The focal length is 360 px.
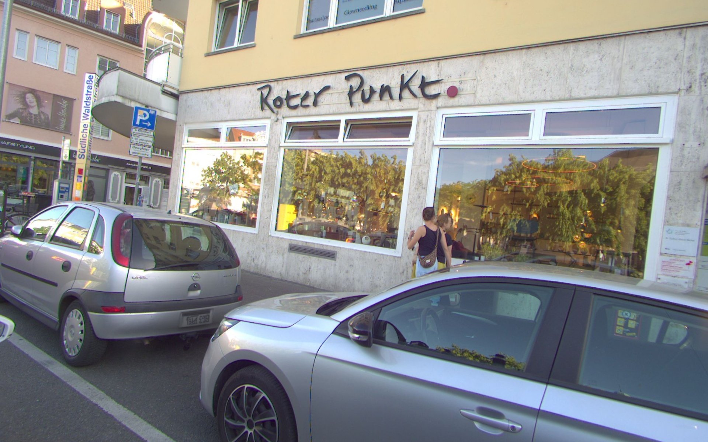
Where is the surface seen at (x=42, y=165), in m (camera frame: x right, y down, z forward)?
(-18.92, -3.78, 22.00)

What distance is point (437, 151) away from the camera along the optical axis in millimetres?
6391

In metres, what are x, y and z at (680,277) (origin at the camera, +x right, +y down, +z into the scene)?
(4.16, 0.58, 4.67)

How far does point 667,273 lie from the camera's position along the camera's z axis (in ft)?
15.5

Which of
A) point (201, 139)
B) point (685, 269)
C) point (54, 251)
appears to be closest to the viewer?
point (54, 251)

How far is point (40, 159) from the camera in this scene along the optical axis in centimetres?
2186

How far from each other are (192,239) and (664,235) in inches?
229

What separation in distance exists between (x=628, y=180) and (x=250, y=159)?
517 inches

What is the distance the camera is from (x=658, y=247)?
15.7ft

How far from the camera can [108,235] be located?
3236mm

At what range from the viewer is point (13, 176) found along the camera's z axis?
25.5 meters

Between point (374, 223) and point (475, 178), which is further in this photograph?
point (374, 223)

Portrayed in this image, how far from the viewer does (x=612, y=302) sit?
1.54 meters

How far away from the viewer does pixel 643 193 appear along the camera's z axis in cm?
692

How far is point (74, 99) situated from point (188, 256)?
25795 millimetres

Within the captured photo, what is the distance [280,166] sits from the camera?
8.23m

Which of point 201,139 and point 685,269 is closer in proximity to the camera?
point 685,269

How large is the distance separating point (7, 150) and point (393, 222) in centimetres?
2311

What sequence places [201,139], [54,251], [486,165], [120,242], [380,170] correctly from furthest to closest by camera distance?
1. [380,170]
2. [486,165]
3. [201,139]
4. [54,251]
5. [120,242]

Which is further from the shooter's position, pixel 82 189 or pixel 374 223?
pixel 82 189

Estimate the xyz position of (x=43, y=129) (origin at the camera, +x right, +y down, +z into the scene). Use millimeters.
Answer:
(-18560, -5835, 21652)

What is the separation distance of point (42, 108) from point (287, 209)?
2230 centimetres

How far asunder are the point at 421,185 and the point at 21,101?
25.9m
